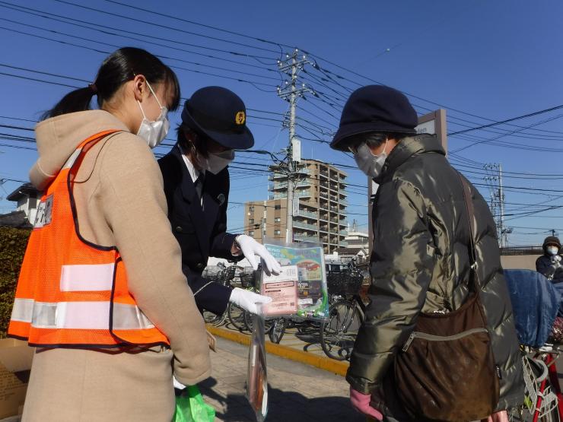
- the white glove at (x=259, y=251) to the police officer at (x=211, y=194) dist: 1 ft
- 3D dist the white face mask at (x=154, y=126) to the navy bucket hat at (x=374, y=114): 2 ft
